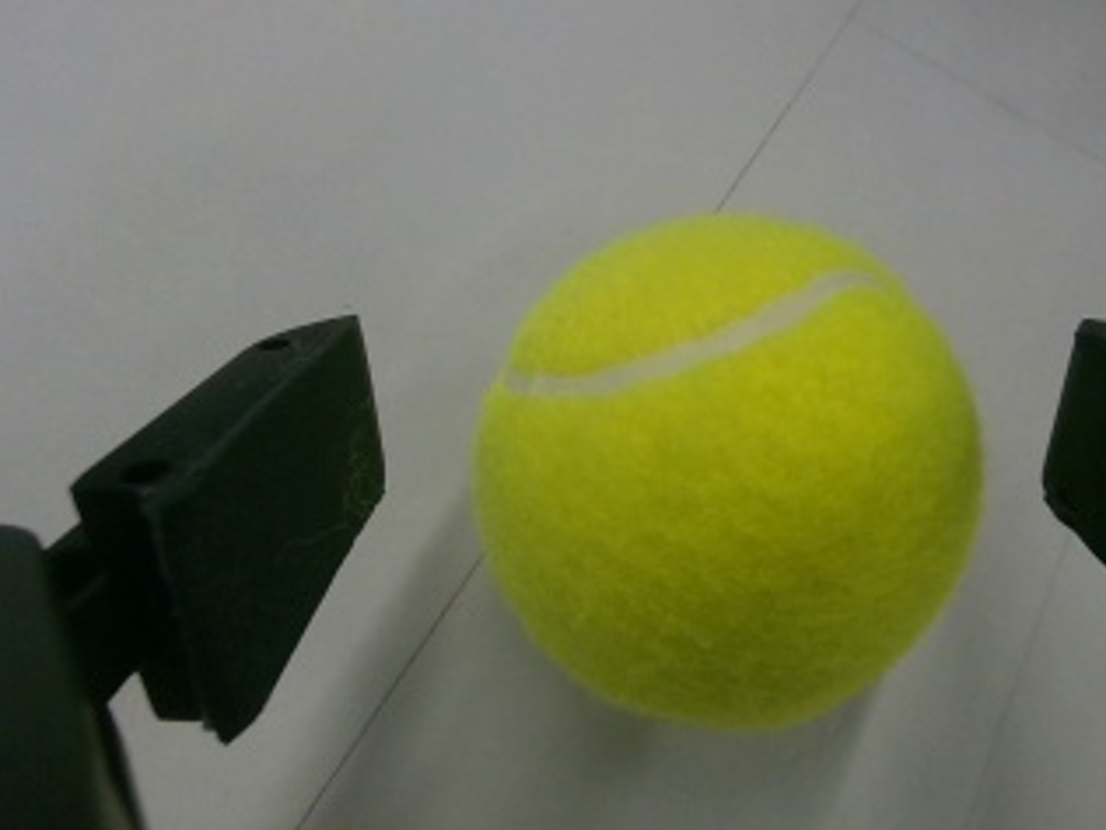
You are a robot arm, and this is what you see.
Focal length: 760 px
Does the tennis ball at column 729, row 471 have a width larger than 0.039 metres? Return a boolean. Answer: True
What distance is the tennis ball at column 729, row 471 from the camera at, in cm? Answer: Its depth is about 7.3 centimetres.
